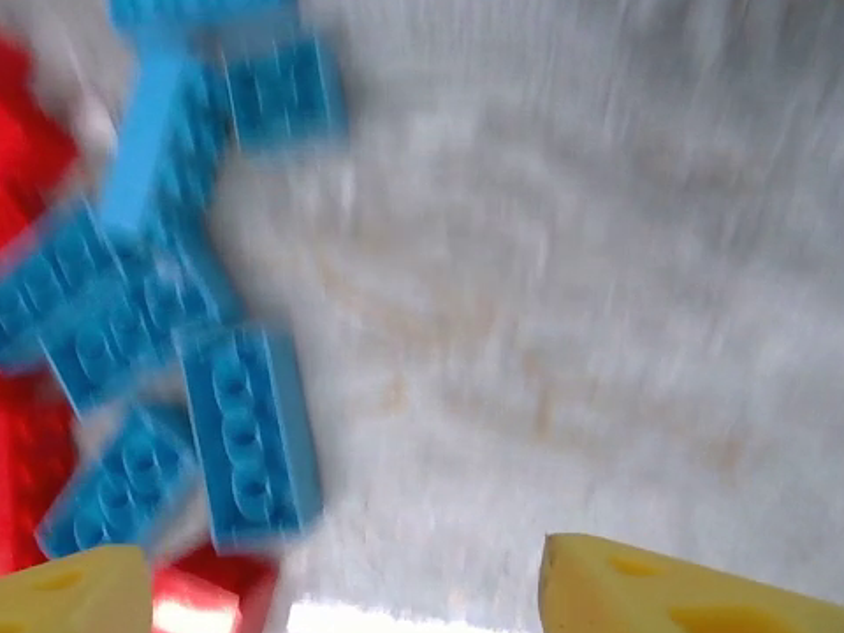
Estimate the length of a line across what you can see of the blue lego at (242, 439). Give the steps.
Actual size ≈ 3.6 cm
Endpoints: (197, 448), (309, 427)
Size in pixels = √((309 − 197)² + (448 − 427)²) = 114 px
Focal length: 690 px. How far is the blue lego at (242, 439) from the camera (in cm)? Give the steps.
Distance from the camera = focal length × actual size / size in pixels = 690 × 3.6 / 114 = 21.8 cm
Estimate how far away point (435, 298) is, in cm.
22.1
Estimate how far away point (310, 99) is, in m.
0.213
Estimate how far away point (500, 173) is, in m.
0.215
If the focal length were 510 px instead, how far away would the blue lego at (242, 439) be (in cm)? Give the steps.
Distance from the camera = focal length × actual size / size in pixels = 510 × 3.6 / 114 = 16.1 cm
